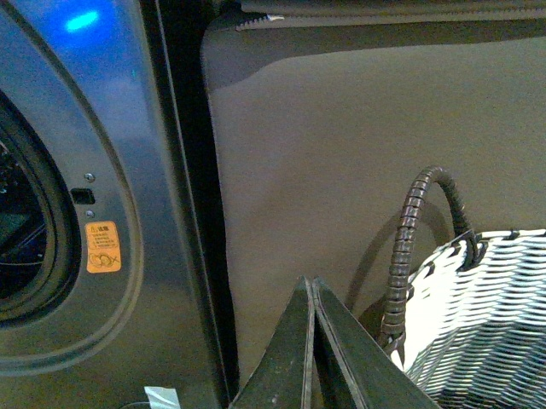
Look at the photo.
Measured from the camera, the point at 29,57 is 0.247 meters away.
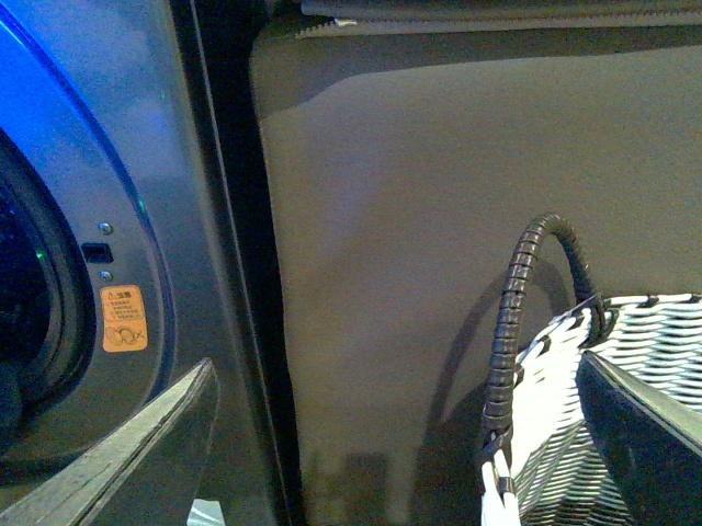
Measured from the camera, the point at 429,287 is 0.308 meters away.
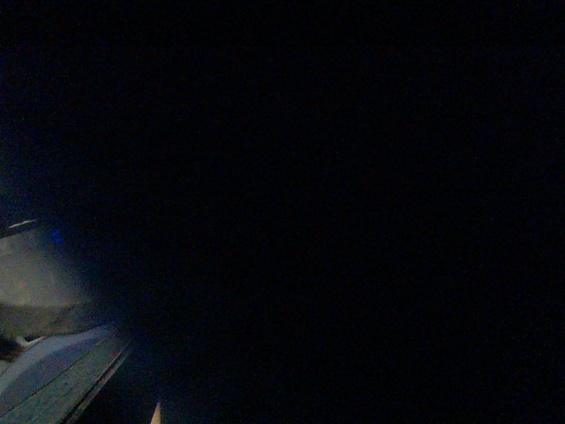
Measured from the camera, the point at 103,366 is 0.073 meters away.
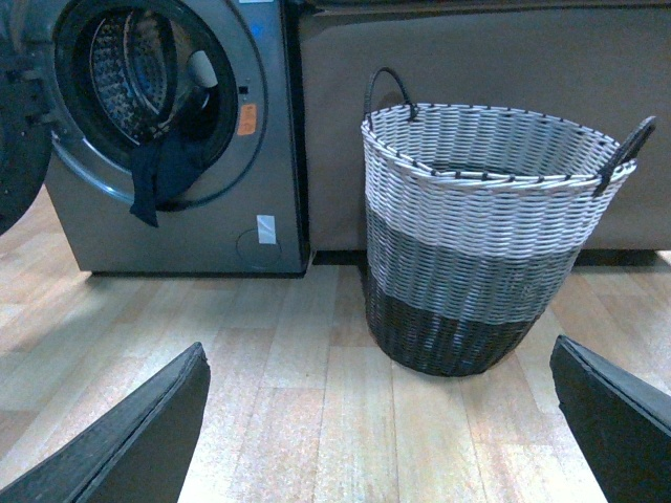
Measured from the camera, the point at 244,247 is 1.043 meters away.
